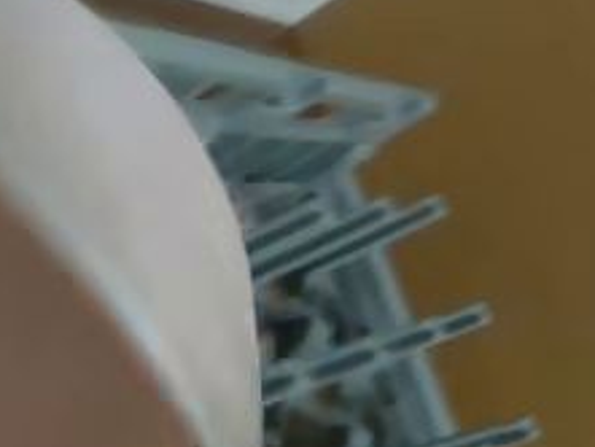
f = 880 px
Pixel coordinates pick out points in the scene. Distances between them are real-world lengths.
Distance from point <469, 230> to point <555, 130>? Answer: 7.4 centimetres
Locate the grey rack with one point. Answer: <380, 305>
